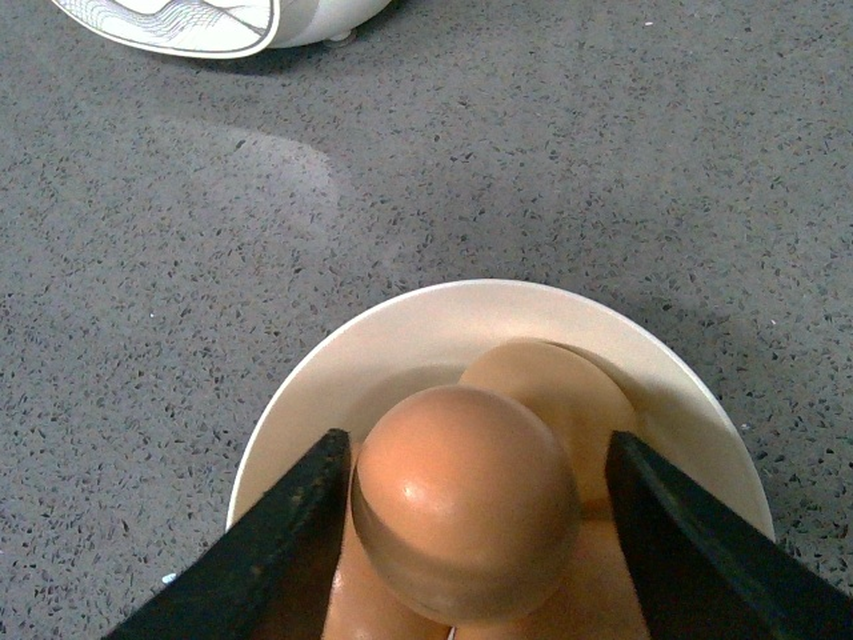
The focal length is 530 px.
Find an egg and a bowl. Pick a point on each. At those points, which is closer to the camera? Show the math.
Egg: pixel (467, 510), depth ≈ 7.7 cm
Bowl: pixel (413, 343), depth ≈ 14.9 cm
Compare the depths: 7.7 < 14.9
Closer to the camera: egg
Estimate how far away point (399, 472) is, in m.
0.081
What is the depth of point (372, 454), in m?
0.087
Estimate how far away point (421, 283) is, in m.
0.201
